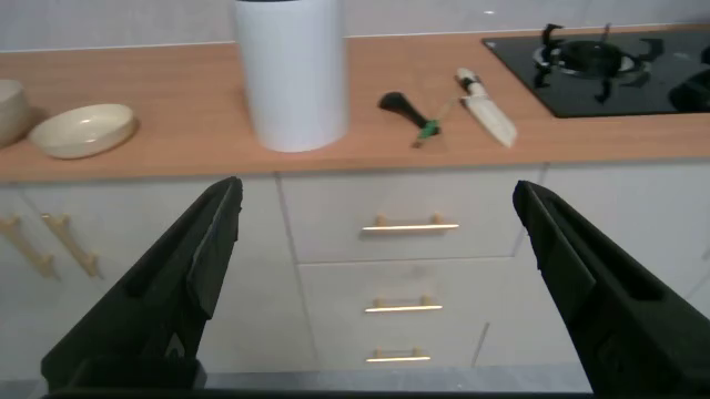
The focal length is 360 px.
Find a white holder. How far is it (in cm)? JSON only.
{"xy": [286, 72], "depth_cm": 38.5}
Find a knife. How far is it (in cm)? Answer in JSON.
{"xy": [486, 109], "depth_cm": 50.3}
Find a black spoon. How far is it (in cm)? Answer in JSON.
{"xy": [402, 109], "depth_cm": 50.4}
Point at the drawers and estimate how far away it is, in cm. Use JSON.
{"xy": [411, 226], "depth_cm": 51.3}
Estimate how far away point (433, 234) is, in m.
0.537
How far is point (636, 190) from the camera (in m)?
0.487
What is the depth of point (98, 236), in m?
0.532
